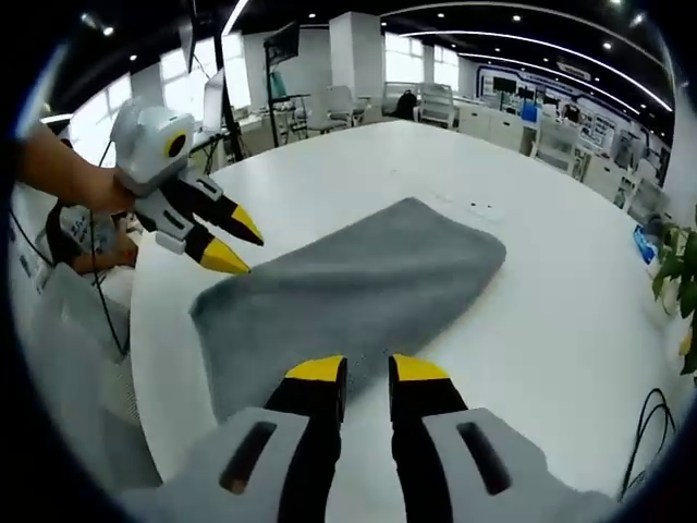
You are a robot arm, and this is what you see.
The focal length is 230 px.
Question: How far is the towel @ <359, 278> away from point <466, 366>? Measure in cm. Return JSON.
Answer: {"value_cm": 14.4}

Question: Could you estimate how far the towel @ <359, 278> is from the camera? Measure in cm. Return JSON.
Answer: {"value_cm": 25.0}

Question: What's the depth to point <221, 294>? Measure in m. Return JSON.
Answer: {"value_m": 0.238}

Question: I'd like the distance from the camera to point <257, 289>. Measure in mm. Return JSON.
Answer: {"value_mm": 244}

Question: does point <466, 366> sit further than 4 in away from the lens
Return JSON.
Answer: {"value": true}

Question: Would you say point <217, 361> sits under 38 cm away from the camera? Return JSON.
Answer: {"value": true}

